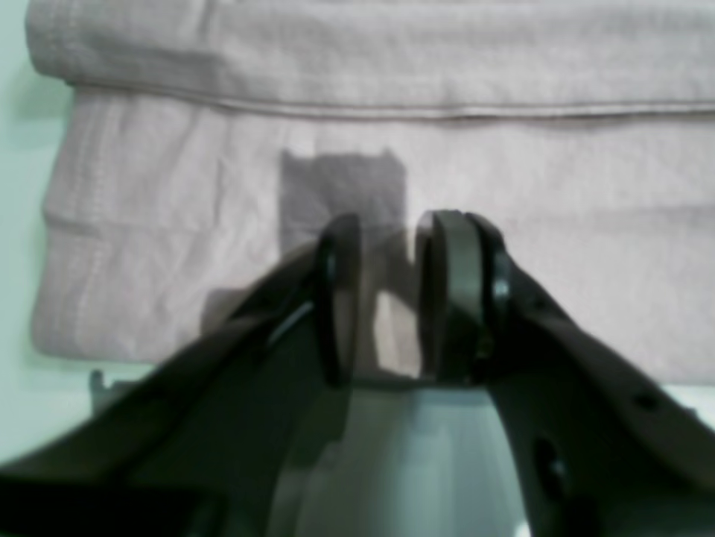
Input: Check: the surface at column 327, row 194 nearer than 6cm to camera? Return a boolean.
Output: false
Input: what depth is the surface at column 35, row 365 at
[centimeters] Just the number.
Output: 15
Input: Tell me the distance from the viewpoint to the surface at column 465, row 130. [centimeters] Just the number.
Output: 13
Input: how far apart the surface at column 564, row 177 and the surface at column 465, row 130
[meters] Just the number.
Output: 0.04
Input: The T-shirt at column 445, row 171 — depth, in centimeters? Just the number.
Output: 13
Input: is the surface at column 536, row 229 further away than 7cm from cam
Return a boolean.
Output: true
